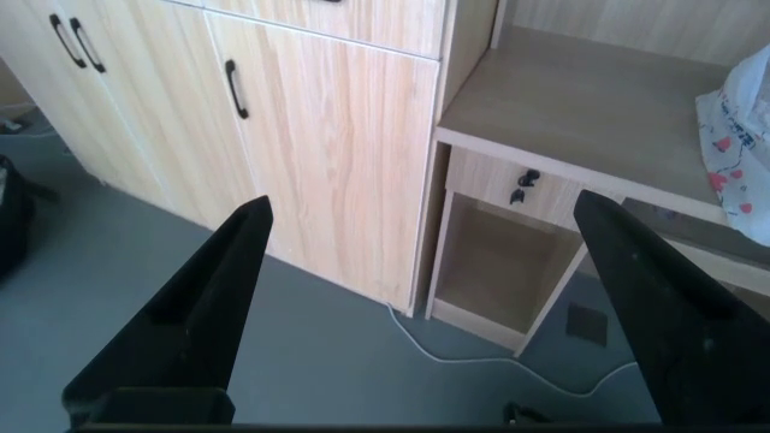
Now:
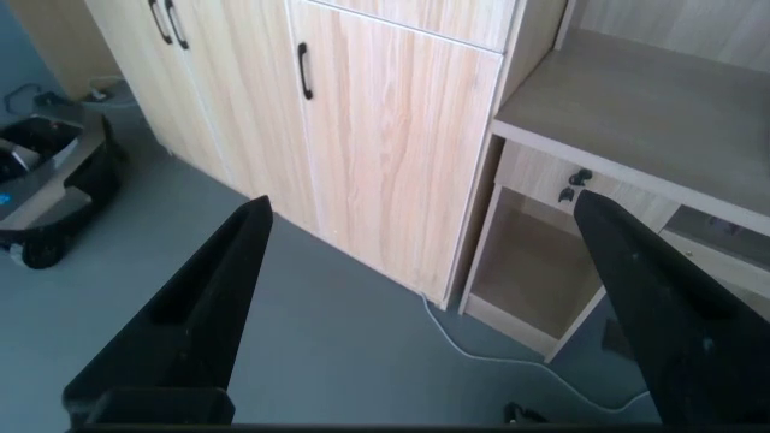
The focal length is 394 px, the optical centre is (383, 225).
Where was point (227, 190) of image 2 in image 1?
[171, 217]
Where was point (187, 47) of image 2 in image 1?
[103, 70]
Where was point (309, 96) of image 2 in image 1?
[244, 115]
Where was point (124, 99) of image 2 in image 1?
[42, 128]
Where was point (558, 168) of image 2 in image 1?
[506, 171]
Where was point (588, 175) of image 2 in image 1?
[536, 175]
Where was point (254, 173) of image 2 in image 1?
[197, 197]
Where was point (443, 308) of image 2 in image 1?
[409, 315]
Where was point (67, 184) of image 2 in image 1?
out of view
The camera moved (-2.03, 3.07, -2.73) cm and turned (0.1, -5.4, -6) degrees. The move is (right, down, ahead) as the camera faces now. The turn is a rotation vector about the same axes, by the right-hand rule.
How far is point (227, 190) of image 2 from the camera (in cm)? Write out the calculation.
Same point in image 1: (171, 217)
Lens distortion: small
Corrected for the turn = (171, 217) rotated by (-0.1, 5.4, 6) degrees = (218, 199)
Shift in x = 218 - 227 = -9 px, too small to triangulate
Depth by eye ≈ 132.6 cm
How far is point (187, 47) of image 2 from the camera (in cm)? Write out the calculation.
Same point in image 1: (103, 70)
Lens distortion: small
Corrected for the turn = (103, 70) rotated by (-0.1, 5.4, 6) degrees = (172, 55)
Shift in x = 172 - 187 = -15 px
Pixels from centre = 172 - 383 = -211 px
Depth = (focal length · move right - pixels from centre · move ahead) / shift = (394 · (-2.03) - (-211) · (-2.73)) / (-15) = (-799.82 - 576.03) / (-15) = -1375.85 / (-15) = 91.7 cm
